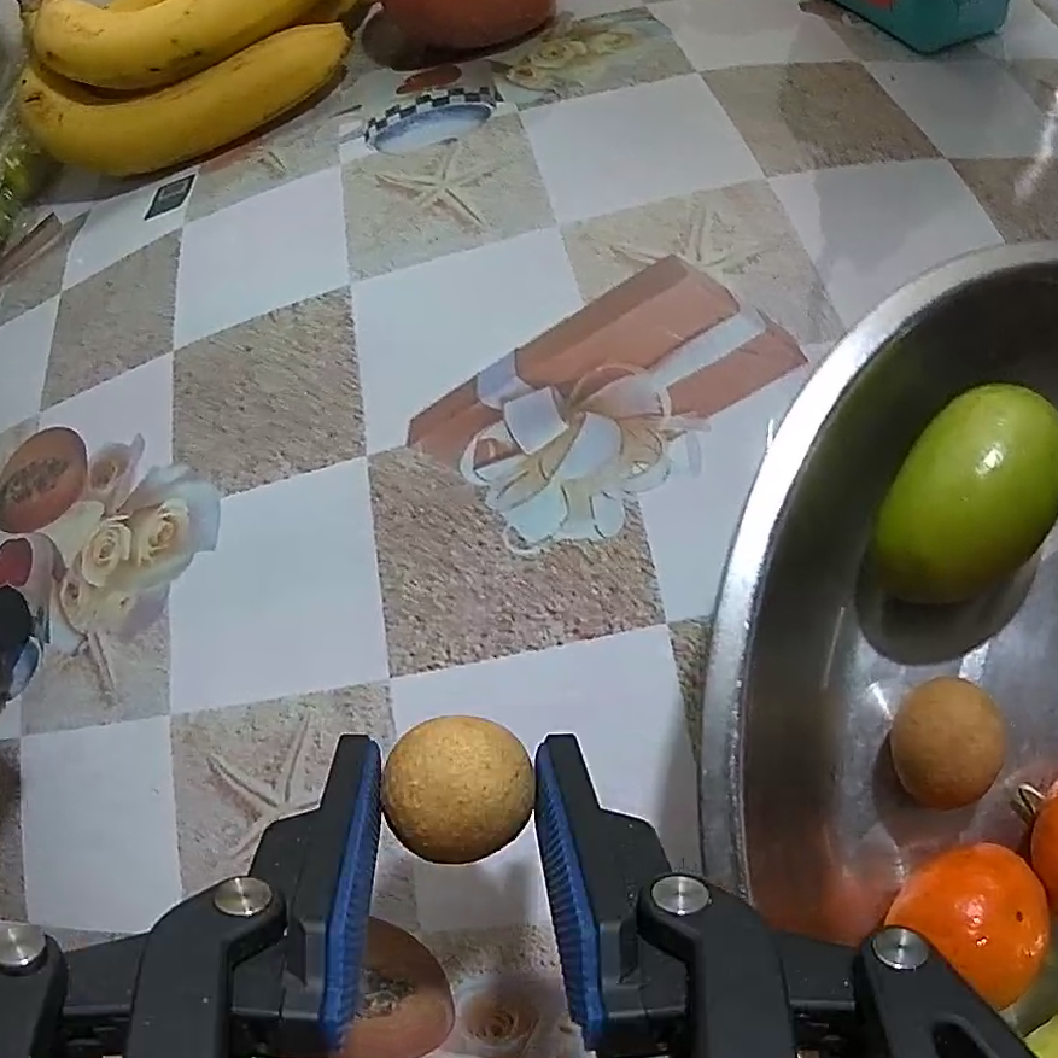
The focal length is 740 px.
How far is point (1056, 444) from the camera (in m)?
0.113
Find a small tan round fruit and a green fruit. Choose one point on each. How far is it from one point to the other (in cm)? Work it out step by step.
Small tan round fruit: at (455, 791), depth ≈ 10.7 cm
Green fruit: at (971, 503), depth ≈ 11.8 cm
Gap in the image plane ≈ 11.1 cm
Depth gap = 11.8 - 10.7 = 1.1 cm
Total distance = √(gap in the image plane² + depth gap²) = √(11.1² + 1.1²) = 11.2 cm
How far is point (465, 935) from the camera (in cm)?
15.3
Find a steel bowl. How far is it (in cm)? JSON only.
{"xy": [784, 824], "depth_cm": 12.4}
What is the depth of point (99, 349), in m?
0.249
